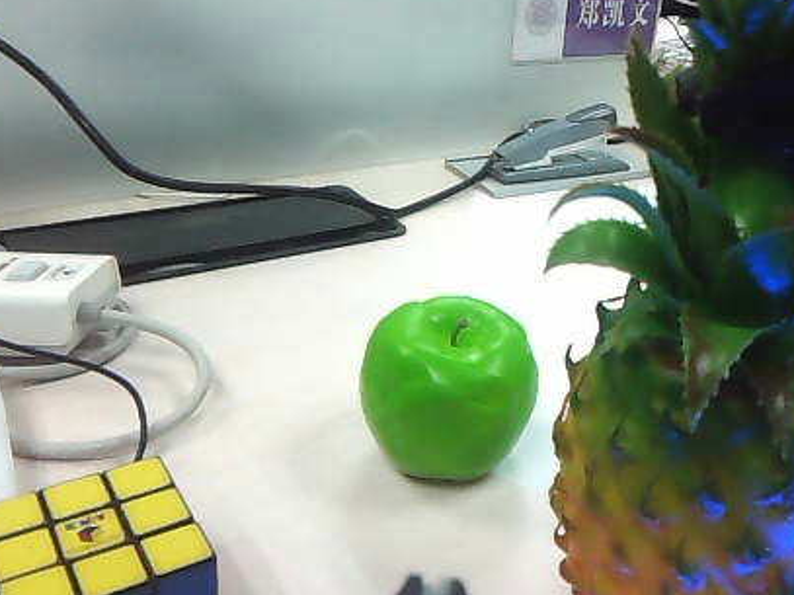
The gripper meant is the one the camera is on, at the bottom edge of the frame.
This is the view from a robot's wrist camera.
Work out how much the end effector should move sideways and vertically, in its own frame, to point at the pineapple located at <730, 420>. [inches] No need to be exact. Right: 3 in and down: 3 in.
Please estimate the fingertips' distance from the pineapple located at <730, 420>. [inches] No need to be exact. 6 in.
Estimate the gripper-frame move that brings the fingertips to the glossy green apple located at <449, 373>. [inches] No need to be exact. Left: 1 in, down: 6 in and forward: 9 in.
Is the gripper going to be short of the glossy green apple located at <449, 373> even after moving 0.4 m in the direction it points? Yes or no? No.
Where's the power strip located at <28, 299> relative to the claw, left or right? Left.
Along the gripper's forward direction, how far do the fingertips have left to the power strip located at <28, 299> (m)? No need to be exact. 0.30 m.
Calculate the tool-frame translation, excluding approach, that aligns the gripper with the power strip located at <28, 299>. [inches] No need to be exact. Left: 9 in and down: 6 in.
